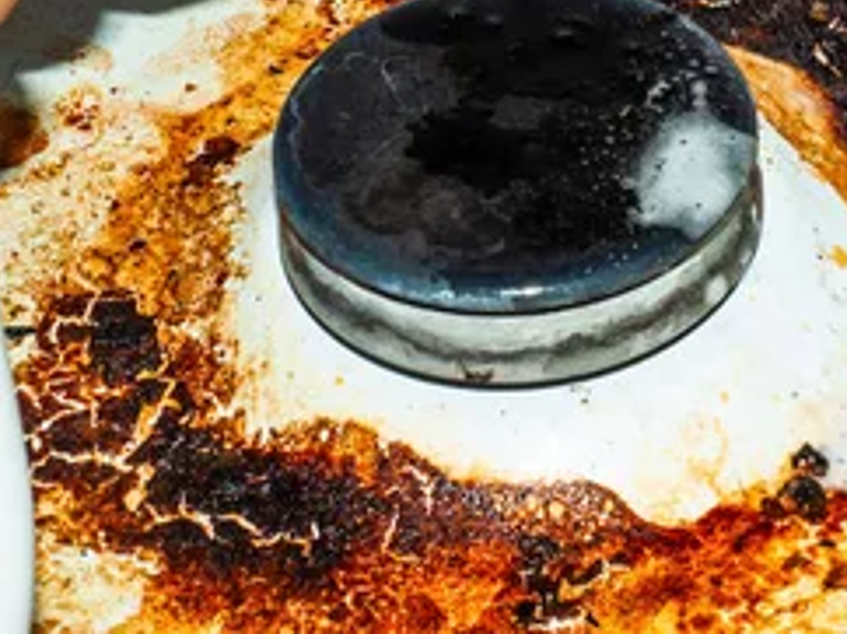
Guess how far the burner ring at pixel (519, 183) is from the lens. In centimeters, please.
60.9 cm
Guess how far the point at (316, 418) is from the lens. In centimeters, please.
61.7 cm
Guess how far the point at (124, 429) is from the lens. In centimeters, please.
62.1 cm
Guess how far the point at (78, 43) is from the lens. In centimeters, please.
68.2 cm
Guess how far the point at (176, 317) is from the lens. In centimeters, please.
63.6 cm
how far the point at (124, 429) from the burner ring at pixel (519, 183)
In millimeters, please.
75 mm
